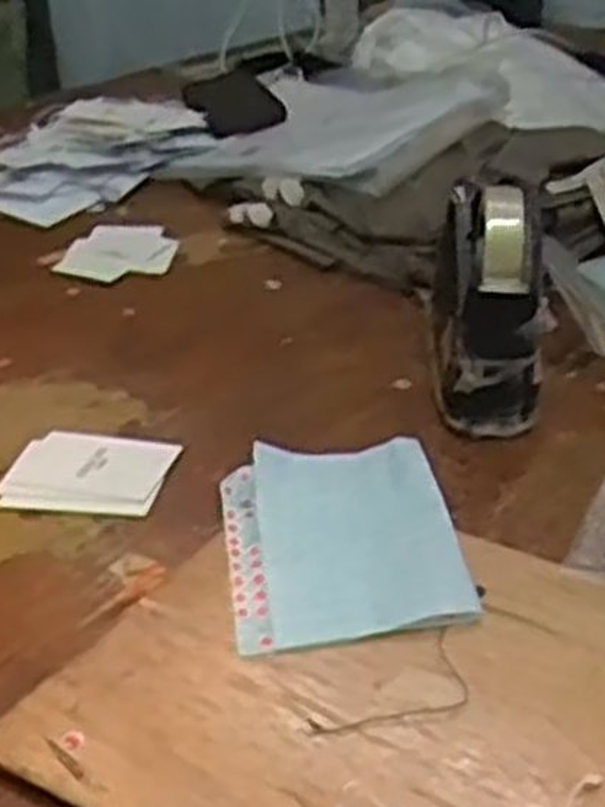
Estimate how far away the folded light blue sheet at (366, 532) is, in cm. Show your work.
Opposite edges: (231, 590), (479, 592)
Actual span: about 13.9 cm
Span in pixels = sqrt((479 - 231)^2 + (592 - 590)^2) = 248 px
Focal length: about 1140 px
Depth = focal length * actual span / span in pixels = 1140 * 13.9 / 248 = 63.9 cm
